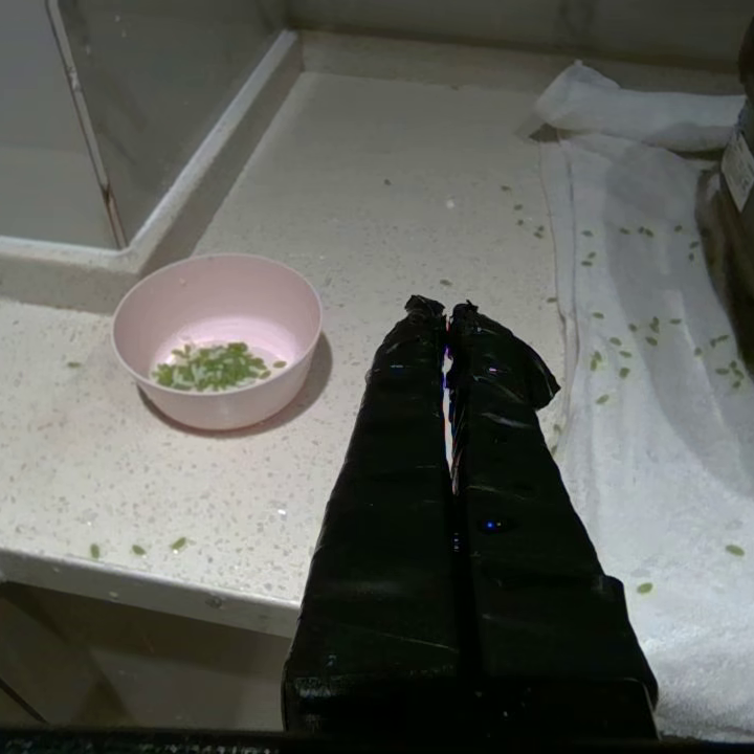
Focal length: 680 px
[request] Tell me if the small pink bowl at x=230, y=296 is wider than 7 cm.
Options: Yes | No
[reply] Yes
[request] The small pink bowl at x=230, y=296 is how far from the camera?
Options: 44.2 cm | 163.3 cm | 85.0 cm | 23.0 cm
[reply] 44.2 cm
